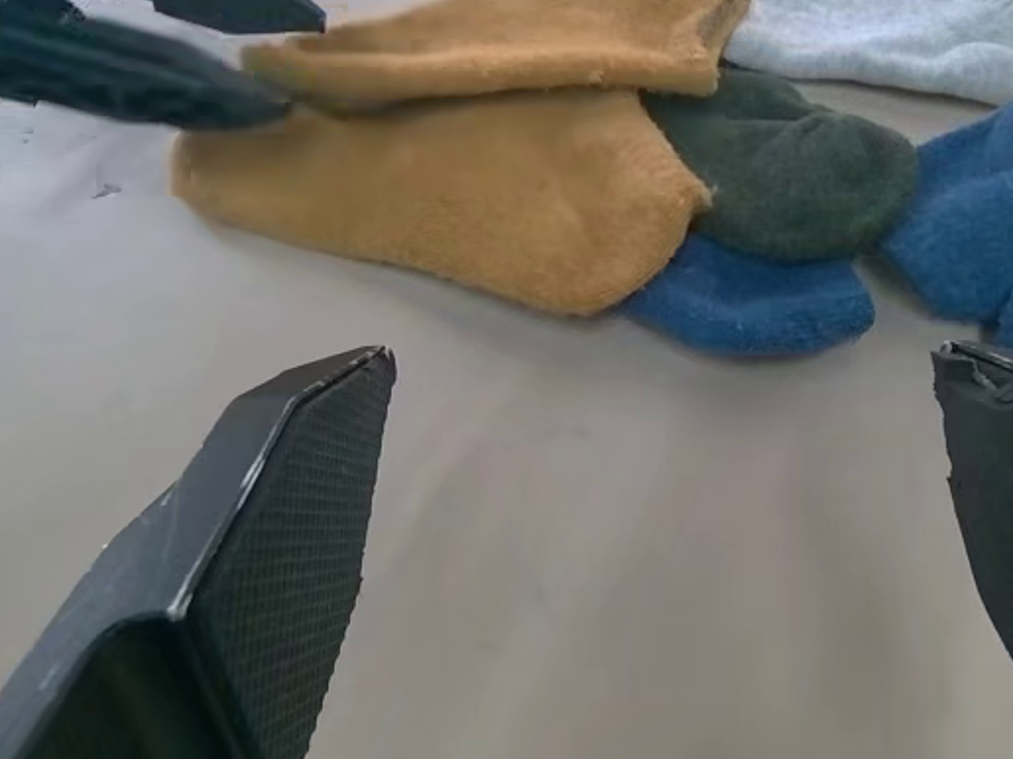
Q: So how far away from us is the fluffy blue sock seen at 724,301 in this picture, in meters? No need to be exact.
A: It's 0.20 meters away.
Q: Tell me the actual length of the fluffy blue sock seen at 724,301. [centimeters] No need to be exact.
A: Roughly 6 centimeters at its longest.
